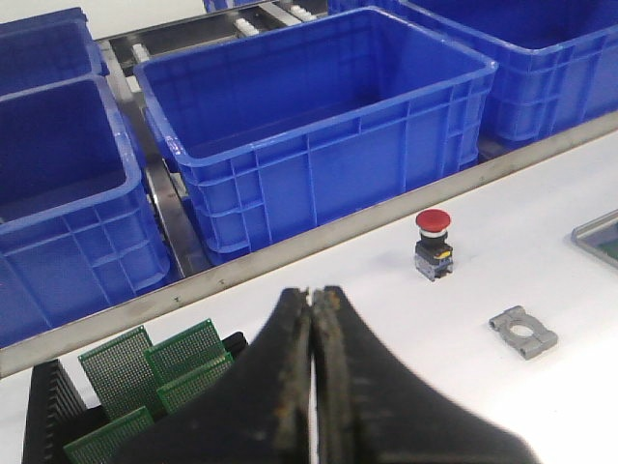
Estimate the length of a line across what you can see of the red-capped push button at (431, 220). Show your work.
Physical size: about 3.6 cm
Endpoints: (416, 220), (450, 220)
Size in the image = 450 - 416 = 34 px
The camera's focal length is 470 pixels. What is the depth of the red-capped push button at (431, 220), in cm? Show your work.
Distance = focal length * physical size / size in the image = 470 * 3.6 / 34 = 49.8 cm
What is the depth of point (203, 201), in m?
0.54
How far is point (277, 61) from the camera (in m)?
0.80
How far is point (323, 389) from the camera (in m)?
0.10
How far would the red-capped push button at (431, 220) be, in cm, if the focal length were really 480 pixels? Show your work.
Distance = focal length * physical size / size in the image = 480 * 3.6 / 34 = 50.8 cm
